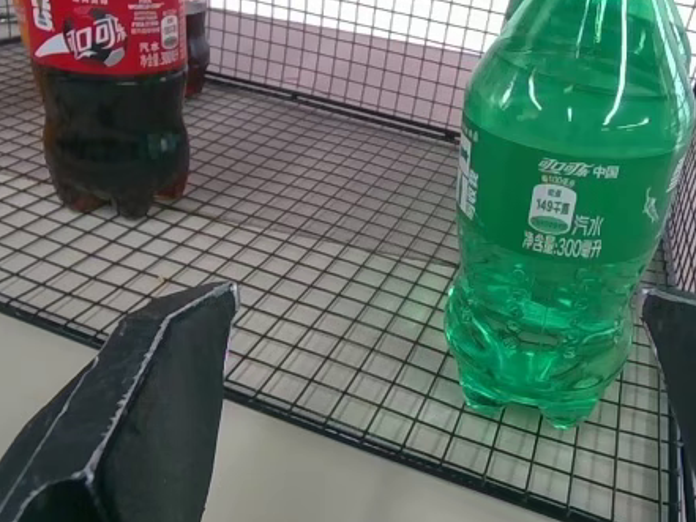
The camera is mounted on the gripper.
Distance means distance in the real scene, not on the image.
* **Distance (point x=134, y=33, point x=407, y=358):** 17.1 centimetres
* **point x=134, y=33 vs point x=502, y=401 nearer:** point x=502, y=401
* **camera-to-point x=360, y=385 distance:** 22.2 centimetres
